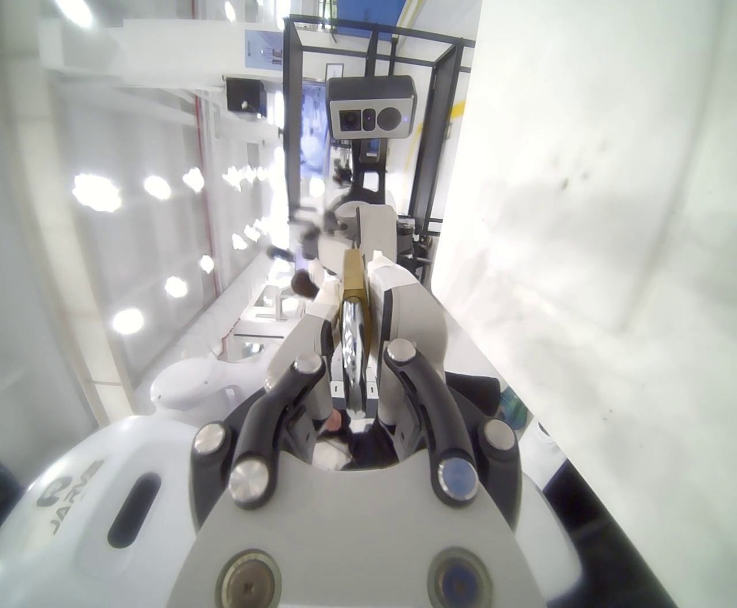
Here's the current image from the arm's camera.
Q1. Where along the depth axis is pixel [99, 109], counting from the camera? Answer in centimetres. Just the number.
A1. 294.9

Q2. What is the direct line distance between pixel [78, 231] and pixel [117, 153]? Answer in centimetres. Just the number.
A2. 113.7

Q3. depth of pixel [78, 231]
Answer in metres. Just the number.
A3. 2.905

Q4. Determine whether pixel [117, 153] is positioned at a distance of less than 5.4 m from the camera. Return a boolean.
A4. True

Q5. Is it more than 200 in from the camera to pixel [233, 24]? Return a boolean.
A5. False

